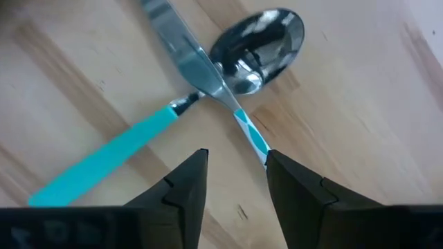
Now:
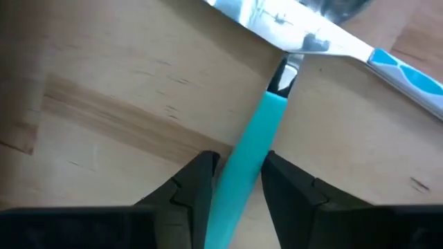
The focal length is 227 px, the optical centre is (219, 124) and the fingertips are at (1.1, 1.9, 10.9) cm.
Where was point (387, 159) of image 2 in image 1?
[228, 184]
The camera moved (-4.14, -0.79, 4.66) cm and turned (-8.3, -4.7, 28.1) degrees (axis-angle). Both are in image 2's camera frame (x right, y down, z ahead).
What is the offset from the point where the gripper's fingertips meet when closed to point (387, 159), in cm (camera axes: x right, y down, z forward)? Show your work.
Same point in image 1: (228, 184)
Lens distortion: small
Without the rotation = (228, 184) rotated by (8.3, 4.7, -28.1) degrees = (265, 136)
Disparity in x = 265 - 387 = -122 px
Pixels from centre = 265 - 219 = 46 px
Depth = (focal length * move right - pixels from centre * move ahead) / disparity = (227 * (-4.14) - 46 * 4.66) / (-122) = (-939.78 - 214.36) / (-122) = -1154.14 / (-122) = 9.5 cm
Right of the camera = (x - centre x) * depth / focal length = (387 - 219) * 9.5 / 227 = 7.0 cm
Down from the camera = (y - centre y) * depth / focal length = (159 - 124) * 9.5 / 227 = 1.5 cm
From the fingertips = (right, down, depth) - fingertips = (7.0, 1.5, 9.5) - (1.1, 1.9, 10.9) = (5.9, -0.4, -1.4) cm
Between the fingers? no
